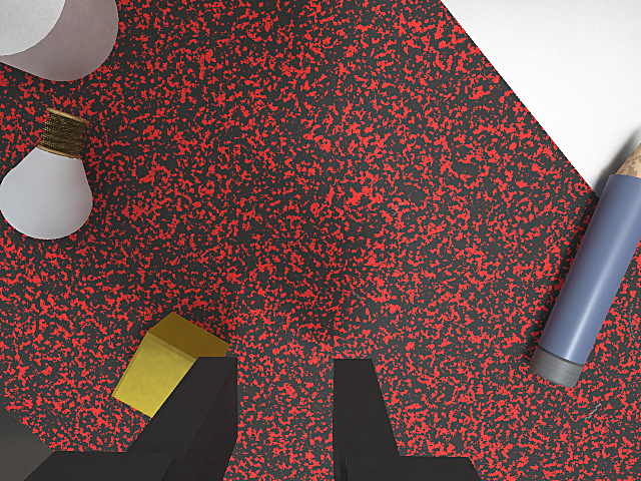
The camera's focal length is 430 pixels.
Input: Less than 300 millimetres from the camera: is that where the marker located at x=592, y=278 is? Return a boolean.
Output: true
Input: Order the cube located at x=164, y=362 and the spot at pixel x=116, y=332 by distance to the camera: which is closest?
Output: the cube located at x=164, y=362
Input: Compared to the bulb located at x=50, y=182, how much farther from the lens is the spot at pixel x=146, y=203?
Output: 25 millimetres
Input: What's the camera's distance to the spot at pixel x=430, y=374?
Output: 175 millimetres
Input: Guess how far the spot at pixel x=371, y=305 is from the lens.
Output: 171 millimetres
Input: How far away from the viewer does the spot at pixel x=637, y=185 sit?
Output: 149 millimetres
